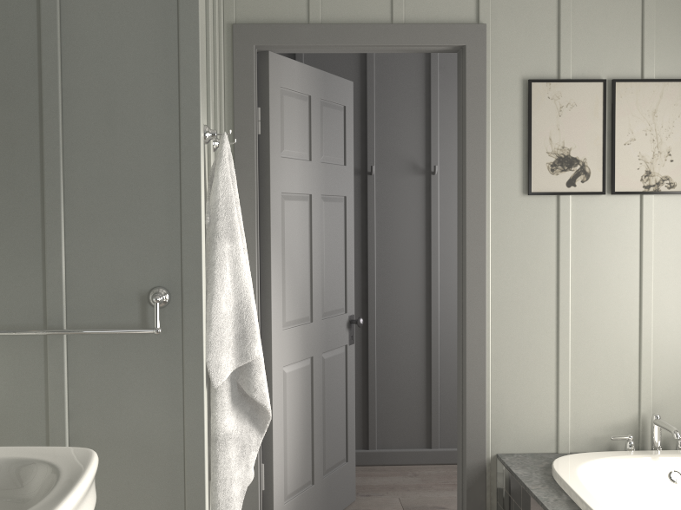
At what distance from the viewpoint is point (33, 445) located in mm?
2013

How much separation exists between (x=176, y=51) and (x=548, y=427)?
7.01 ft

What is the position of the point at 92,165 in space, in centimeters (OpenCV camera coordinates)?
(-65, -24, 199)

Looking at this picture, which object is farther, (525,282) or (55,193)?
(525,282)

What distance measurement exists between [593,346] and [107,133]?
2.14 m

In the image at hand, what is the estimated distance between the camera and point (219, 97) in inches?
109

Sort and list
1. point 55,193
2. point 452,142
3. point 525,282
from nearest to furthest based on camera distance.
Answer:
point 55,193 → point 525,282 → point 452,142

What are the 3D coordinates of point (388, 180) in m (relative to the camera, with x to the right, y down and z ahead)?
(0.27, -0.42, 4.40)

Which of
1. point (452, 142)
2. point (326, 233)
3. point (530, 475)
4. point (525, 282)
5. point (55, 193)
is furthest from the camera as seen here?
point (452, 142)

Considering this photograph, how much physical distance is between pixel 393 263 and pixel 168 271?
8.27 ft

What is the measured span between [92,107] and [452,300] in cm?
287

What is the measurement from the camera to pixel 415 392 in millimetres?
4469

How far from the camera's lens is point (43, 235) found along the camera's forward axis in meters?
1.99

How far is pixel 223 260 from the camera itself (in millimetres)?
2108

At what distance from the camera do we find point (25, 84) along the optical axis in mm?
1970

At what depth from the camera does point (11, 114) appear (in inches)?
77.6

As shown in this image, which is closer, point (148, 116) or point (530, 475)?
point (148, 116)

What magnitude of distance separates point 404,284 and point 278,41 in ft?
6.09

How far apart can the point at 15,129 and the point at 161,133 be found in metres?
0.38

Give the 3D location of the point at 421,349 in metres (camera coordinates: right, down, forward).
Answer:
(0.47, 0.54, 4.46)

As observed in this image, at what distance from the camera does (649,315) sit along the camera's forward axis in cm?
318

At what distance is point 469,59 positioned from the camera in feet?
10.1

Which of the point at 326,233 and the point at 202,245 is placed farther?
the point at 326,233
